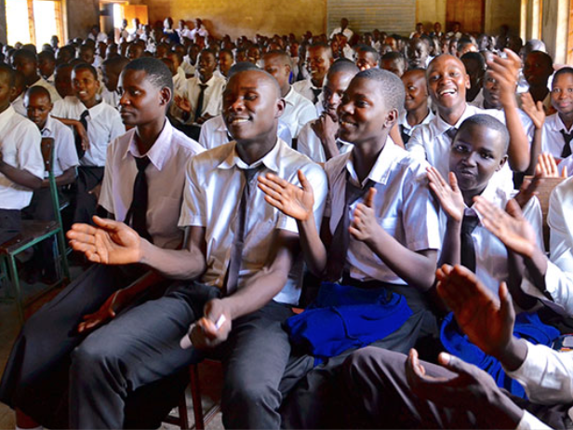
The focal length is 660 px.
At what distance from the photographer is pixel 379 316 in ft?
6.46

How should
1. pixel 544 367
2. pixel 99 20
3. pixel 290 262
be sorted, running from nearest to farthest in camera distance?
pixel 544 367, pixel 290 262, pixel 99 20

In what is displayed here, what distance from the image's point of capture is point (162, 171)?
254 centimetres

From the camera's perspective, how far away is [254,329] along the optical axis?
1992 millimetres

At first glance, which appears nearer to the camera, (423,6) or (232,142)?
(232,142)

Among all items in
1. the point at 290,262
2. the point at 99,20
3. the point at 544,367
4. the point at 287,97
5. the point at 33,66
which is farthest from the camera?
the point at 99,20

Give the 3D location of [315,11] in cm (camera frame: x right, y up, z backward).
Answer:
(82, 569, -1847)

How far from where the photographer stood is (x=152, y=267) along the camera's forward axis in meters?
2.10

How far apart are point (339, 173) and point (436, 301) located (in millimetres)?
562

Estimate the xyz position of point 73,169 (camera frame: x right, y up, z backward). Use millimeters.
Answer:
(-1274, 270, -3935)

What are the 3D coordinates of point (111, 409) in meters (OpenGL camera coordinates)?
(-0.51, -0.57, -1.92)

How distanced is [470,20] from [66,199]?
1597 cm

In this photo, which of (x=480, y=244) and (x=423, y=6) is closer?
(x=480, y=244)

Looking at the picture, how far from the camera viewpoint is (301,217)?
197 centimetres

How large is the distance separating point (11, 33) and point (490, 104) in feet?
46.0

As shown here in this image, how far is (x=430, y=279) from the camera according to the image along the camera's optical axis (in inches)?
80.5

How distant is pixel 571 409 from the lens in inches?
62.9

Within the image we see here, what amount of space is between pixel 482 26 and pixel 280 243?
17.1 meters

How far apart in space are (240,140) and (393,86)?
609 mm

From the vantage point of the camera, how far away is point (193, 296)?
7.26ft

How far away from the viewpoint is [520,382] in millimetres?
1652

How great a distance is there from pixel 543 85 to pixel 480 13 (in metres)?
13.7

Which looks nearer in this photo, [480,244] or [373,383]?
[373,383]
